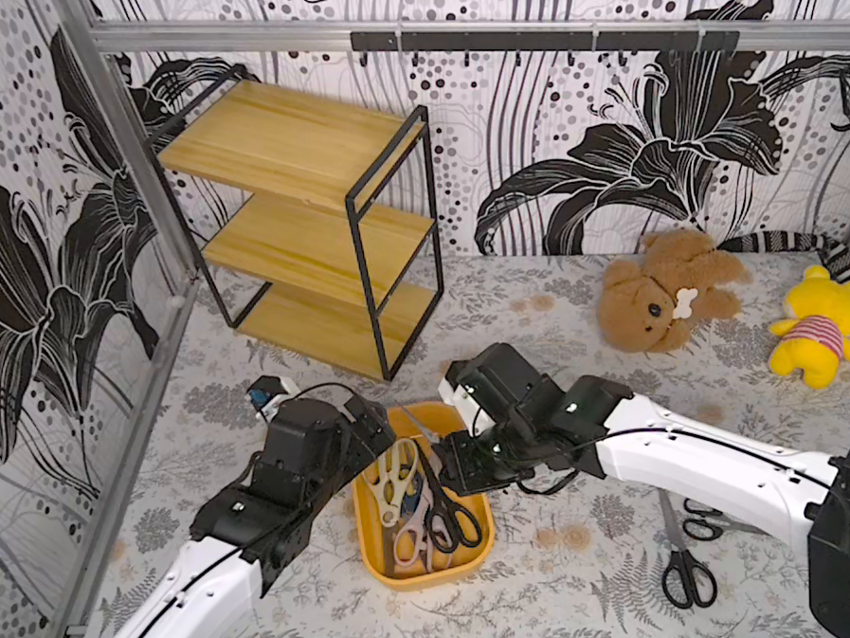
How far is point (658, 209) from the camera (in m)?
1.196
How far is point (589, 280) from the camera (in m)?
1.211
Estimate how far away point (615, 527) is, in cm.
92.3
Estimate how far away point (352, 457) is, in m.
0.740
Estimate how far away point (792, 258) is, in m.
1.242
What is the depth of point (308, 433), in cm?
61.3
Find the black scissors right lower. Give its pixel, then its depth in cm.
(686, 580), 87.3 cm
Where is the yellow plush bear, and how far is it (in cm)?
(825, 314), 105.1 cm
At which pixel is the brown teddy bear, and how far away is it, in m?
(650, 304), 1.033 m
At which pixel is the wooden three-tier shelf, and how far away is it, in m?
(300, 207), 0.813 m
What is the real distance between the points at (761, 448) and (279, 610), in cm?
62.9
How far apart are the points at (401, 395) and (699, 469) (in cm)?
60.0
